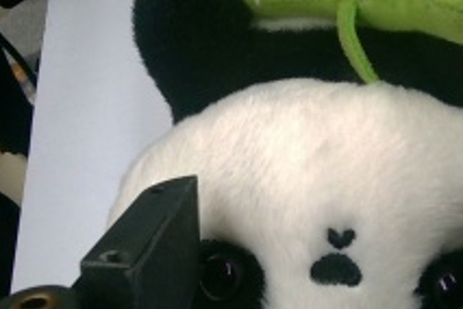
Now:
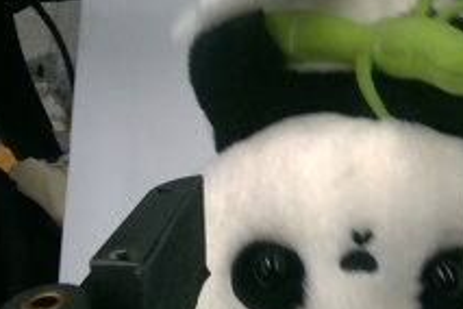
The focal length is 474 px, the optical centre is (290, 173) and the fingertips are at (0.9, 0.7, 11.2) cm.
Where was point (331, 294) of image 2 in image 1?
out of view
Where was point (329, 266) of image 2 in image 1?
[296, 276]
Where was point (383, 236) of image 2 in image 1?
[368, 235]
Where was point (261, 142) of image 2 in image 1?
[216, 114]
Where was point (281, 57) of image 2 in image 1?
[246, 12]
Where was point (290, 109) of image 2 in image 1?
[256, 76]
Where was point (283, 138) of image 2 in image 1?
[243, 108]
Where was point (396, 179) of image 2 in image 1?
[387, 159]
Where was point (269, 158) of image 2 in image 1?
[223, 133]
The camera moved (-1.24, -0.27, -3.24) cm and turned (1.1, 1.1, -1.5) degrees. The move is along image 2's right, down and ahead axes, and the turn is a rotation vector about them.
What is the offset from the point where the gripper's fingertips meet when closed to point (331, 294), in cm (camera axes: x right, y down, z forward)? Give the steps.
In image 1: out of view, so can't triangulate
Depth ~ 12.8 cm
Right of the camera = (x - centre x) * depth / focal length = (331 - 290) * 12.8 / 474 = 1.1 cm
Down from the camera = (y - centre y) * depth / focal length = (294 - 173) * 12.8 / 474 = 3.3 cm
From the fingertips = (right, down, depth) - fingertips = (1.1, 3.3, 12.8) - (0.9, 0.7, 11.2) = (0.2, 2.6, 1.6) cm
Is that point where the fingertips would close? no
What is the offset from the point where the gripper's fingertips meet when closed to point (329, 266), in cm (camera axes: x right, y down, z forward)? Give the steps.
In image 1: (296, 276)
Lens distortion: small
Corrected for the turn = (296, 276) rotated by (-1.1, -1.1, 1.5) degrees = (284, 286)
Disparity in x = 284 - 329 = -45 px
Pixels from centre = 284 - 290 = -6 px
Depth = (focal length * move right - pixels from centre * move ahead) / disparity = (474 * (-1.24) - (-6) * (-3.24)) / (-45) = (-587.76 - 19.44) / (-45) = -607.2 / (-45) = 13.5 cm
Right of the camera = (x - centre x) * depth / focal length = (329 - 290) * 13.5 / 474 = 1.1 cm
Down from the camera = (y - centre y) * depth / focal length = (266 - 173) * 13.5 / 474 = 2.6 cm
From the fingertips = (right, down, depth) - fingertips = (1.1, 2.6, 13.5) - (0.9, 0.7, 11.2) = (0.2, 1.9, 2.3) cm
Is that point where the fingertips would close? no
